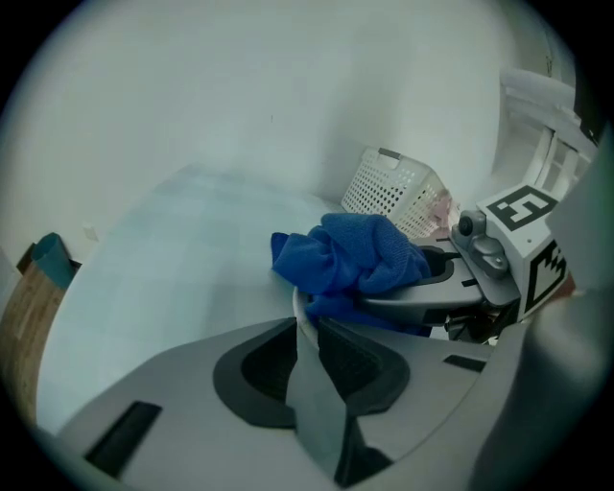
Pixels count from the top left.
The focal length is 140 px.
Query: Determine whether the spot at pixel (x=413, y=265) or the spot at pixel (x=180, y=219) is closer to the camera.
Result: spot at pixel (x=413, y=265)
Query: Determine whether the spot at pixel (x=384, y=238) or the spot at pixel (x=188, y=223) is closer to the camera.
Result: spot at pixel (x=384, y=238)
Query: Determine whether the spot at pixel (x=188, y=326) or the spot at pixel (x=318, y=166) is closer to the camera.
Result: spot at pixel (x=188, y=326)
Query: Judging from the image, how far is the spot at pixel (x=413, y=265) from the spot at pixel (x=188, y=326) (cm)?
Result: 18.1
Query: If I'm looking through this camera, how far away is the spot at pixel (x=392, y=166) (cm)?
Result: 30.0
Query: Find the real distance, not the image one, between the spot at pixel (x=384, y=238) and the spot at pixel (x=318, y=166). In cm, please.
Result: 39.9
